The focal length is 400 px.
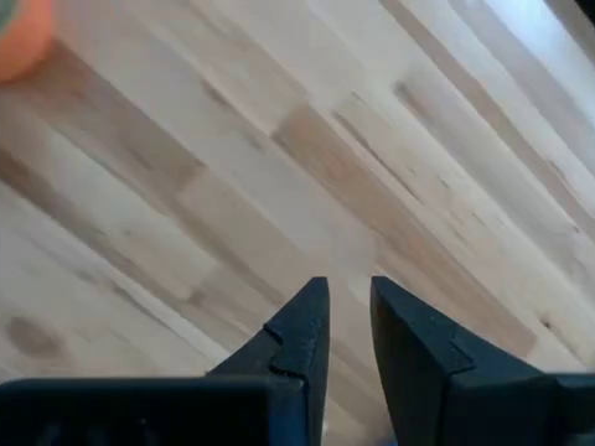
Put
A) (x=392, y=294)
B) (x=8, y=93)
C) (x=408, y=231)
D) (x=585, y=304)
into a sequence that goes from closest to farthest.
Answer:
(x=392, y=294), (x=8, y=93), (x=408, y=231), (x=585, y=304)

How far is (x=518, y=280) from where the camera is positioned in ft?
1.10

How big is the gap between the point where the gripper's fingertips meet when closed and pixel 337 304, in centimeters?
19.6

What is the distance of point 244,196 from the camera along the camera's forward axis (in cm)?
28.1

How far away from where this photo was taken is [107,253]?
263mm

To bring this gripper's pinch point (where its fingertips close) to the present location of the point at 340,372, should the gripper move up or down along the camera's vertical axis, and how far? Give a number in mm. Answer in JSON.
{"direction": "down", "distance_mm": 94}

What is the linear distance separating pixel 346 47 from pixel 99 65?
0.548ft

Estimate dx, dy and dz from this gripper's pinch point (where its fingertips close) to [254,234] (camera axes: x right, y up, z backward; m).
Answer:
(-0.045, 0.011, -0.175)

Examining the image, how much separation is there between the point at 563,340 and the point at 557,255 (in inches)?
3.05

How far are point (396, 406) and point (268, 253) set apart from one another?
0.681 ft

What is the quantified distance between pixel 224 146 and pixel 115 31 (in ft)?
0.32

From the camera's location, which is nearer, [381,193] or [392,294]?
[392,294]

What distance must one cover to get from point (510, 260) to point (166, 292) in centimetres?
27.5

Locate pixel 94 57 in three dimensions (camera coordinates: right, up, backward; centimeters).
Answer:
(-12.7, 10.4, -25.7)

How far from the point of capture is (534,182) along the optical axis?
1.101 feet

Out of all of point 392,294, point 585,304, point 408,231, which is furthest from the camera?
point 585,304

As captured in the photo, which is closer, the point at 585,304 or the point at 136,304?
the point at 136,304

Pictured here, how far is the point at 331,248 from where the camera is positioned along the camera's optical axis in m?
0.30

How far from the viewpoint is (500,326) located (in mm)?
333

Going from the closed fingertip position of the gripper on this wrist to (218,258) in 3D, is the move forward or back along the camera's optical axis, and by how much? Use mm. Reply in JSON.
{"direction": "forward", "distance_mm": 171}

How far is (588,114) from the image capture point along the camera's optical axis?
346 millimetres

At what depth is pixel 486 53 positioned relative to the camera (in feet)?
1.05

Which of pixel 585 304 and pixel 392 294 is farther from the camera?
pixel 585 304

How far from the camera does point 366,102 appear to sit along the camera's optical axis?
0.30 metres

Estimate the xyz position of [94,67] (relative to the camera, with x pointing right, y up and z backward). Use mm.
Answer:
(-127, 98, -258)

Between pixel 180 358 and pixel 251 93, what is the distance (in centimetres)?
18.8

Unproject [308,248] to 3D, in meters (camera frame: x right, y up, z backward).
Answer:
(0.008, -0.018, -0.293)
